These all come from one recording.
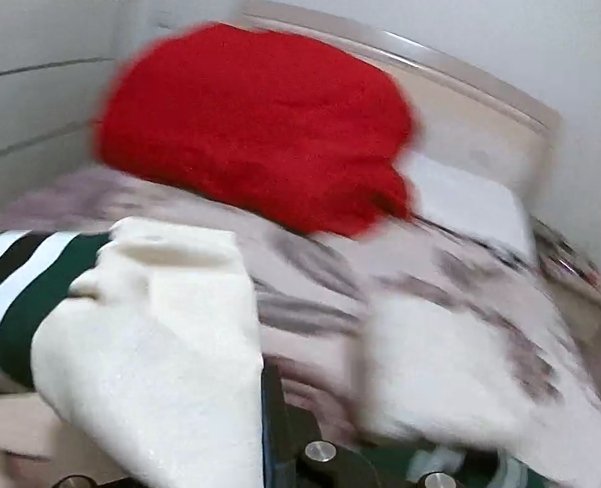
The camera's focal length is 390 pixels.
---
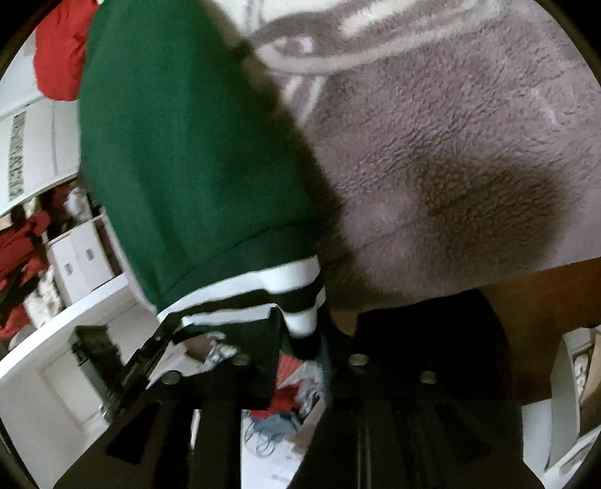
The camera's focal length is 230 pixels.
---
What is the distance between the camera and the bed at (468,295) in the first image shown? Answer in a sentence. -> That's 91.7 cm.
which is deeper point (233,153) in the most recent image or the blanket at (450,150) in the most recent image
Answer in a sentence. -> Point (233,153) in the most recent image is further.
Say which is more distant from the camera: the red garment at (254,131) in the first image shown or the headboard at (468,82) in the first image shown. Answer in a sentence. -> The headboard is farther.
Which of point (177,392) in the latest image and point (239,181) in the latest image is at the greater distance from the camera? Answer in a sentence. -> Point (239,181) in the latest image is deeper.
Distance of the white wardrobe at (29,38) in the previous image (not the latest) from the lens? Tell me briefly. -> Depth: 92.5 cm.
